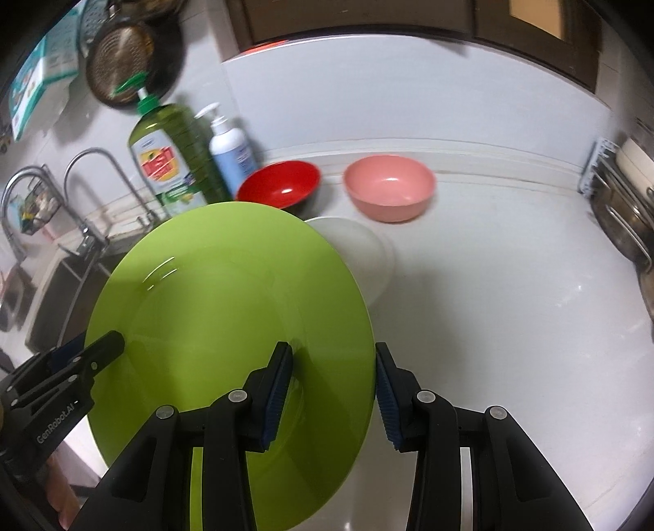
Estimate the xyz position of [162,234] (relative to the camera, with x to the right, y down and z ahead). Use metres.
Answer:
(-0.124, -0.034, 0.154)

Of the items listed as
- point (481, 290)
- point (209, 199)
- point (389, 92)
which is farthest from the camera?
point (209, 199)

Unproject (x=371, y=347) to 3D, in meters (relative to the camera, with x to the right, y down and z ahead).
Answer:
(0.017, 0.028, 0.101)

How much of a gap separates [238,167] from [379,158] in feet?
0.677

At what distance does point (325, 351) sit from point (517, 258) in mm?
294

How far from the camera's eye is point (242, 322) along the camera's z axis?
138 mm

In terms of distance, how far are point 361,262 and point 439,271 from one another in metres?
0.090

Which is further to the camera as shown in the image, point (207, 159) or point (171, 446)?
point (207, 159)

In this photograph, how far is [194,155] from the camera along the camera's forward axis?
0.279 metres

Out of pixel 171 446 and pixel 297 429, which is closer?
pixel 171 446

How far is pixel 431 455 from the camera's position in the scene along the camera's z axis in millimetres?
50

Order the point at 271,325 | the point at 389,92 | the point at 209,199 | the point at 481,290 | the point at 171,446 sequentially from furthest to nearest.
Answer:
the point at 209,199
the point at 389,92
the point at 481,290
the point at 271,325
the point at 171,446

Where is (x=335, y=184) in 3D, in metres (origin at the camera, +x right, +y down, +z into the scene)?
(0.008, -0.153, 0.380)

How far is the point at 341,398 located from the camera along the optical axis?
95mm

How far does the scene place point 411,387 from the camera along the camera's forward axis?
81mm

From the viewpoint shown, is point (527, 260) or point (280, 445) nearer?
point (280, 445)

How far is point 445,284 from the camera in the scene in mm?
255

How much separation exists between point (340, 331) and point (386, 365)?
0.025 metres

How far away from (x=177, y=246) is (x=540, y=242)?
1.407ft

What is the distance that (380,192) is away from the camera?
1.095 ft

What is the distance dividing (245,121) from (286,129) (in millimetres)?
67

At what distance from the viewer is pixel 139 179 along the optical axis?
39.1cm

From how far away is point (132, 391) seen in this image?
123 mm
